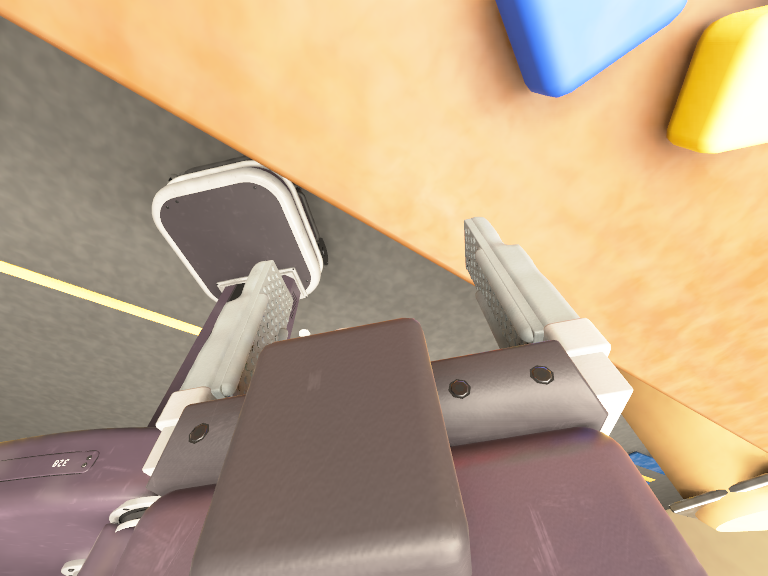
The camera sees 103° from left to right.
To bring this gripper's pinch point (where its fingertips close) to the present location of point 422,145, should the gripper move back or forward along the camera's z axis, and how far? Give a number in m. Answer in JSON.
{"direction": "forward", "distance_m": 0.117}

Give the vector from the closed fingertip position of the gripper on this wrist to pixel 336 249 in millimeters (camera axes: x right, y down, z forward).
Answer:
(-186, -142, 1075)

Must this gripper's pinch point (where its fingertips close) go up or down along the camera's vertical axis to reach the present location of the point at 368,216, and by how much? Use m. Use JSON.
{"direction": "up", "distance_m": 0.061}

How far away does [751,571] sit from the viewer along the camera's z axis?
3.212m

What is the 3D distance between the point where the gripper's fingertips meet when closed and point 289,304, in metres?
0.049

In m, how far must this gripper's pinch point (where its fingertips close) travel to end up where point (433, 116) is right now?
0.176

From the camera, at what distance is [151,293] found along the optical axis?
131.0 centimetres

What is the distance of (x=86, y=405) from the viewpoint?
1.775 m

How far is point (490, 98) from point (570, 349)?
25.2 cm

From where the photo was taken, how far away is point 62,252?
116.6 centimetres

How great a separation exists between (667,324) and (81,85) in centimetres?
146.6

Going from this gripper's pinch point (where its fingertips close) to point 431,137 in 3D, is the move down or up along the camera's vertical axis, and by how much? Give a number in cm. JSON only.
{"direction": "up", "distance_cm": 12.1}

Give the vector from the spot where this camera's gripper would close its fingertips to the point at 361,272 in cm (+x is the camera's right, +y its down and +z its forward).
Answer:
(-9.1, -5.3, 115.2)

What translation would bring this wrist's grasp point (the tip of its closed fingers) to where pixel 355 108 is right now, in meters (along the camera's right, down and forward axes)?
(-0.018, -0.136, 0.096)

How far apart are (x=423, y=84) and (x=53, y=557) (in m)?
0.674

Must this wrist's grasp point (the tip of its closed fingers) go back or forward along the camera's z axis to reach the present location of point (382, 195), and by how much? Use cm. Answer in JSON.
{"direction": "forward", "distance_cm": 14.4}

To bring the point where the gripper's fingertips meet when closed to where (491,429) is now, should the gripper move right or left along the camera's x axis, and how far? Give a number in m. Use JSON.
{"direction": "right", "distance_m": 0.027}

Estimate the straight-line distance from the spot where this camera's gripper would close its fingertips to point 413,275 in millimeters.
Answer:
1188

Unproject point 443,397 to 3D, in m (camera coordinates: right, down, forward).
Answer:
(0.013, 0.024, 0.066)

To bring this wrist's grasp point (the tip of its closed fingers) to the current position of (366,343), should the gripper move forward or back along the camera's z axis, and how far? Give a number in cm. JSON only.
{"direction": "back", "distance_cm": 10.5}
